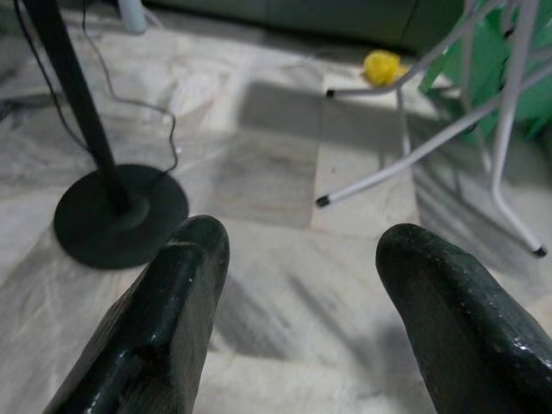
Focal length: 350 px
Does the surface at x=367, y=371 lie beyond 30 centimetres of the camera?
yes
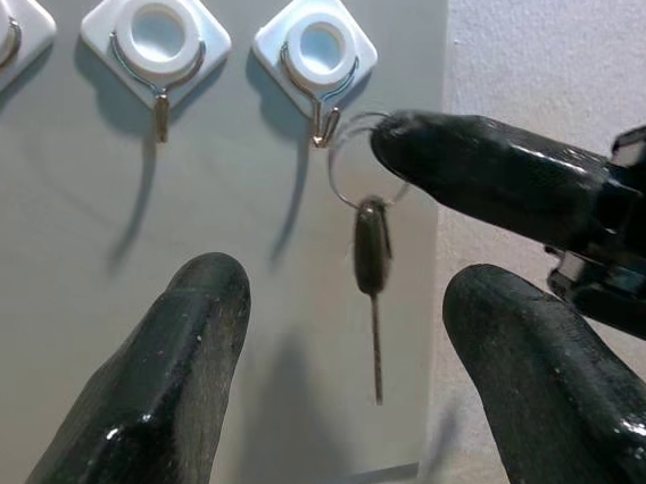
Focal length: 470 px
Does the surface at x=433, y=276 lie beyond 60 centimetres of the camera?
no
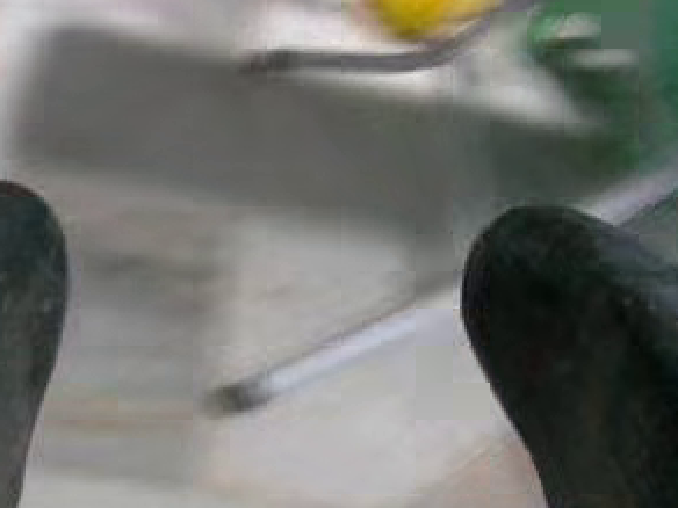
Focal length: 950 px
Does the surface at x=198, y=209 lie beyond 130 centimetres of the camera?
no
